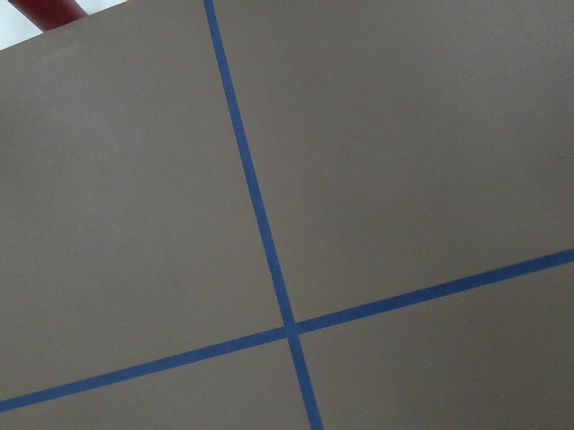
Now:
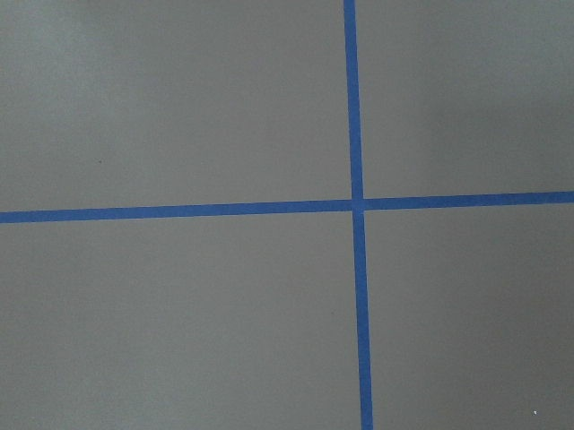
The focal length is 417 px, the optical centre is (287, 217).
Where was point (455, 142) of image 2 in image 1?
[369, 247]
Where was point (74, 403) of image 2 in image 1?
out of view
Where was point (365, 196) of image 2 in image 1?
[296, 320]
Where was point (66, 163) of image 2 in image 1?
[26, 349]
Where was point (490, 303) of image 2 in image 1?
[451, 407]
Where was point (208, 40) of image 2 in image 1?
[131, 210]
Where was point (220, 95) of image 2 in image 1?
[147, 255]
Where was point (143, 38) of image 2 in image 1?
[78, 221]
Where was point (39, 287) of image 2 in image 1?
out of view
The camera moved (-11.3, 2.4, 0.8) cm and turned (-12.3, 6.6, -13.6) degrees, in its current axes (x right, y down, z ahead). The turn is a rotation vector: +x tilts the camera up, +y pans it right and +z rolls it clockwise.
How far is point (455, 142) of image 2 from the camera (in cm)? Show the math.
Same point in image 1: (369, 247)
Lens distortion: small
Corrected for the turn = (369, 247) rotated by (12.3, -6.6, 13.6) degrees = (322, 171)
Parallax in x = 322 - 455 = -133 px
Pixels from centre = 322 - 287 = 35 px
Depth = (focal length * move right - pixels from centre * move ahead) / parallax = (417 * (-11.3) - 35 * 0.8) / (-133) = (-4712.1 - 28) / (-133) = -4740.1 / (-133) = 35.6 cm
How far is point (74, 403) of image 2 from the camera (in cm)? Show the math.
Same point in image 1: out of view, so can't triangulate
Depth ≈ 36.2 cm
